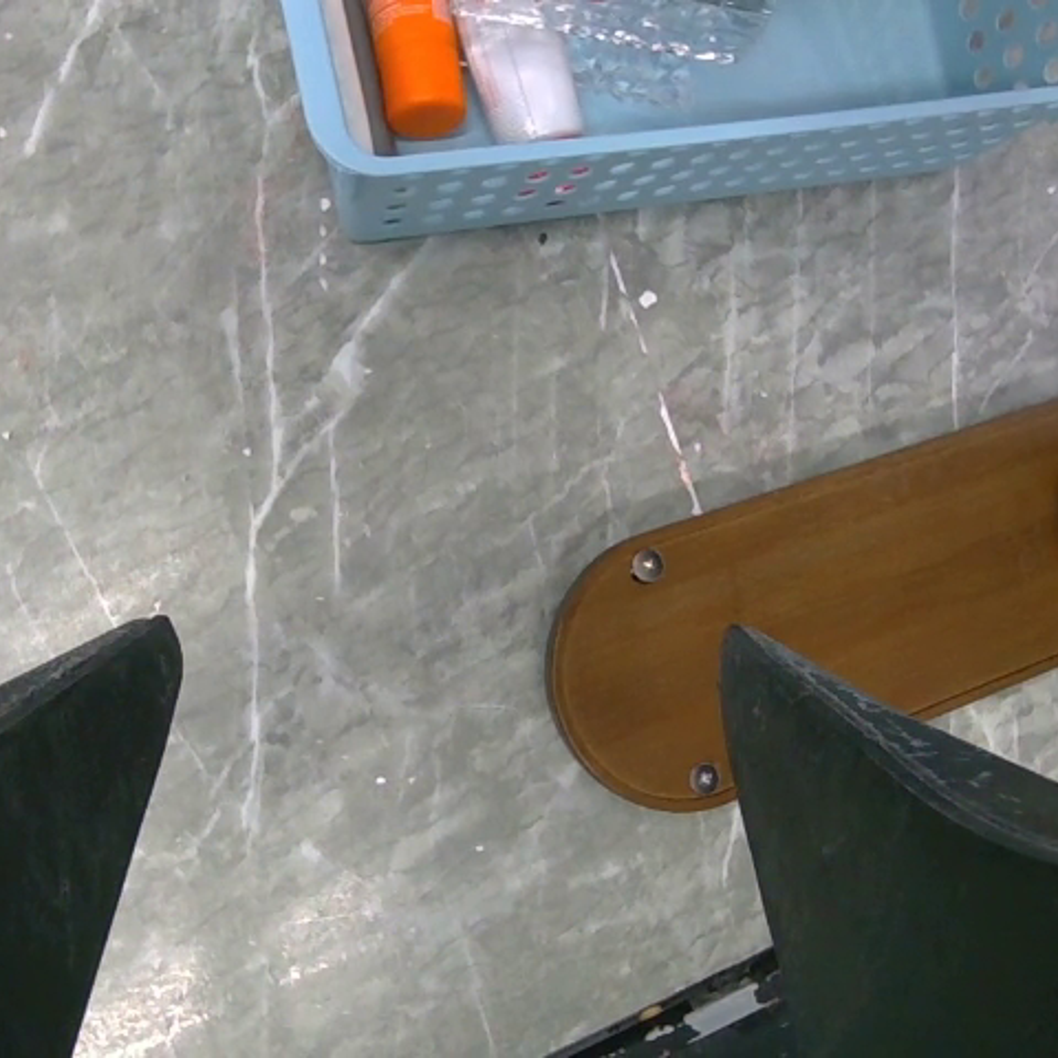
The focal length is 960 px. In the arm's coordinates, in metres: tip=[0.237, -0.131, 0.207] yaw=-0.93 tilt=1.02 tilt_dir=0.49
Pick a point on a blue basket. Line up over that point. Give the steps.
Blue basket: at (884, 122)
Where the gripper would land: (335, 644)
Error right in the picture: about 0.165 m
Error up in the picture: about 0.170 m
Picture right, in the arm's axes = (cos(yaw), sin(yaw)) = (cos(-0.93), sin(-0.93)) = (0.598, -0.802)
Picture up, in the arm's axes = (-sin(yaw), cos(yaw)) = (0.802, 0.598)
Move = error right * picture right + error up * picture up = 0.165 * (0.598, -0.802) + 0.170 * (0.802, 0.598) = (0.235, -0.031) m
New position = tip + move = (0.237, -0.131) + (0.235, -0.031) = (0.472, -0.162) m
Length of the move = sqrt(0.235^2 + (-0.031)^2) = 0.237 m
Already lined up (within 0.02 m)? 0.237 >= 0.02, so no
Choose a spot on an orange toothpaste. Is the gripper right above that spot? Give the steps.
Orange toothpaste: at (417, 42)
Where the gripper would land: (335, 644)
Error right in the picture: about 0.020 m
Error up in the picture: about 0.209 m
Picture right, in the arm's axes = (cos(yaw), sin(yaw)) = (cos(-0.93), sin(-0.93)) = (0.598, -0.802)
Picture up, in the arm's axes = (-sin(yaw), cos(yaw)) = (0.802, 0.598)
Move = error right * picture right + error up * picture up = 0.020 * (0.598, -0.802) + 0.209 * (0.802, 0.598) = (0.180, 0.109) m
New position = tip + move = (0.237, -0.131) + (0.180, 0.109) = (0.417, -0.022) m
Length of the move = sqrt(0.180^2 + 0.109^2) = 0.210 m
Lined up (within 0.02 m)? 0.210 >= 0.02, so no
